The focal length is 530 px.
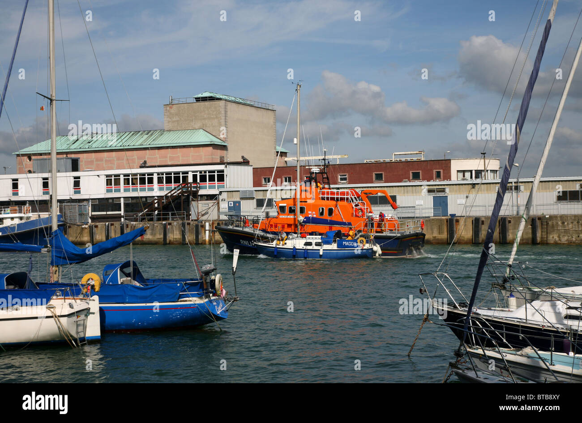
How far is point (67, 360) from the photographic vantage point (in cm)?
1378

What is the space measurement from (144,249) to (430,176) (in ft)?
93.4

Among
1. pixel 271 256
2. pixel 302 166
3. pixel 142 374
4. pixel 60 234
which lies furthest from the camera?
pixel 302 166

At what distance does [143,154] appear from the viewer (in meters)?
65.9

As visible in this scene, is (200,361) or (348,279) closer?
(200,361)

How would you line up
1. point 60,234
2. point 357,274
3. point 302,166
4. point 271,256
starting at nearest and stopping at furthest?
point 60,234, point 357,274, point 271,256, point 302,166

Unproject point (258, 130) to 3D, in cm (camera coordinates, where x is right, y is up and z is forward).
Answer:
(-442, 1097, 7206)

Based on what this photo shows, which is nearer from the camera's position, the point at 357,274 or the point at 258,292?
the point at 258,292

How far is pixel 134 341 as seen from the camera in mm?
15570

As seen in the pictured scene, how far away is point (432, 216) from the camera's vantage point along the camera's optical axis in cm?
4734

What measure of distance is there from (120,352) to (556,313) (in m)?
11.0

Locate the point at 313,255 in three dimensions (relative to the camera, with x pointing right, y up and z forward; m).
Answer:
(1.40, -2.72, 32.81)

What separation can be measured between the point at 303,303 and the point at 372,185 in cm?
3140

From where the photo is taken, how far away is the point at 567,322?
37.9 ft

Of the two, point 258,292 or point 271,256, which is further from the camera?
point 271,256

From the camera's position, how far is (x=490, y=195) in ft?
151

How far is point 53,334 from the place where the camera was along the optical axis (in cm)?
1457

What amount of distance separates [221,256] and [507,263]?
2658 centimetres

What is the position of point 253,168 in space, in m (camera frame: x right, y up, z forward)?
(-4.26, 4.94, 60.28)

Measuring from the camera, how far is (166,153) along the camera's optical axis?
64.8 metres

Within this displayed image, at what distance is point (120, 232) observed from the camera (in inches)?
1959

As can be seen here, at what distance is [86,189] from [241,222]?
1042 inches
